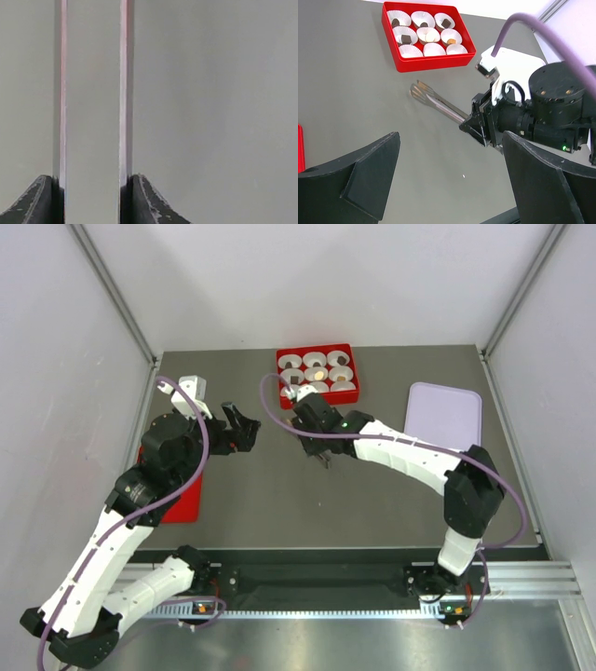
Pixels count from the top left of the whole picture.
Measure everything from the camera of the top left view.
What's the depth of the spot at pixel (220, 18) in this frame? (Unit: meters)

0.267 meters from the camera.

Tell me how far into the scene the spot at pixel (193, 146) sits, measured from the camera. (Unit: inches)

Close to 10.8 inches.

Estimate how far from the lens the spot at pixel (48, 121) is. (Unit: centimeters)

Roughly 26.4 centimeters from the viewpoint.

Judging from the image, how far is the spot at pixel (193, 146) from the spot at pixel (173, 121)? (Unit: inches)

Roughly 0.8 inches in a straight line.

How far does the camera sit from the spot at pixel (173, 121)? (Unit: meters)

Close to 0.271 meters.

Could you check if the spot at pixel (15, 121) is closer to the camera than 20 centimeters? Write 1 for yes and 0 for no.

0

